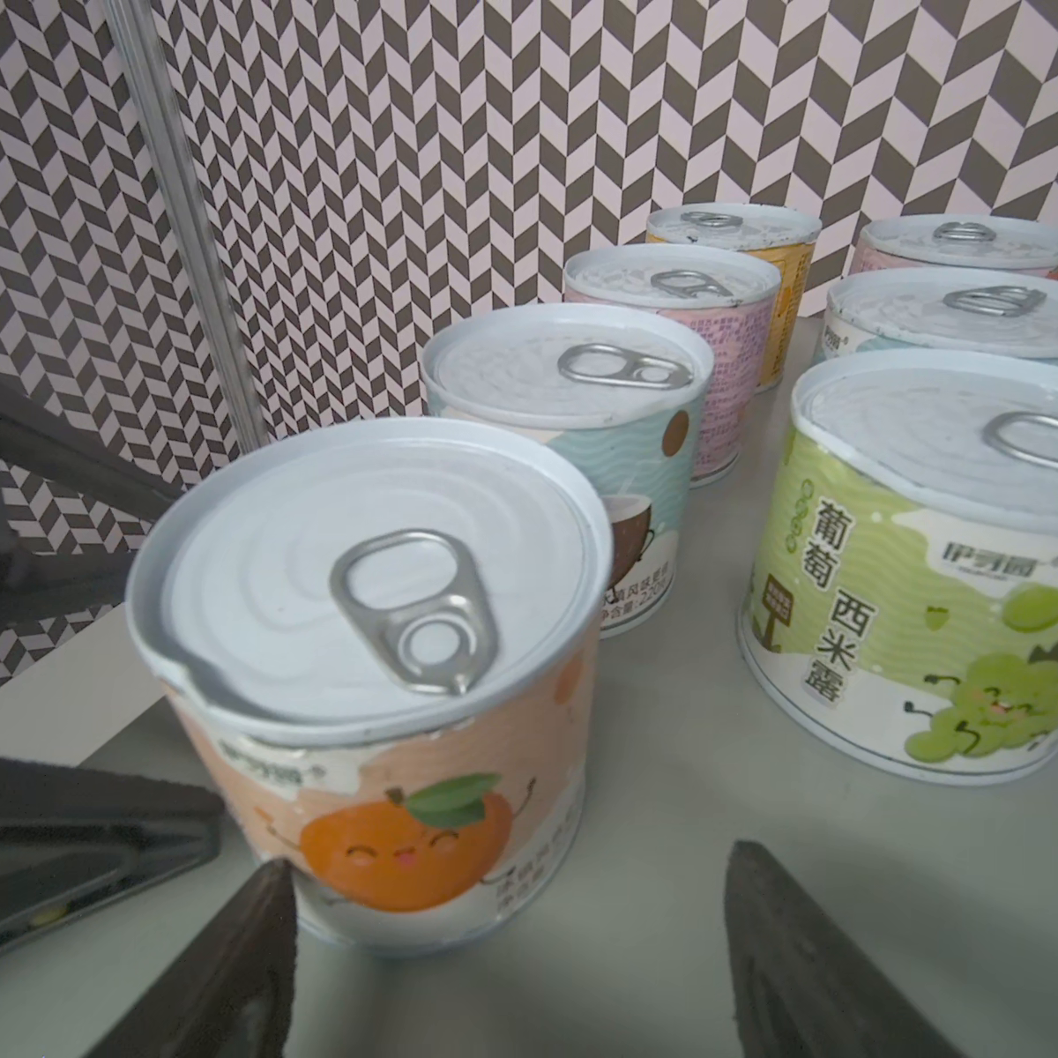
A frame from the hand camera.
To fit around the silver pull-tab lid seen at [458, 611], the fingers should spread 20 millimetres.
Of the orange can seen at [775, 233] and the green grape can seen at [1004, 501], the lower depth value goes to the green grape can.
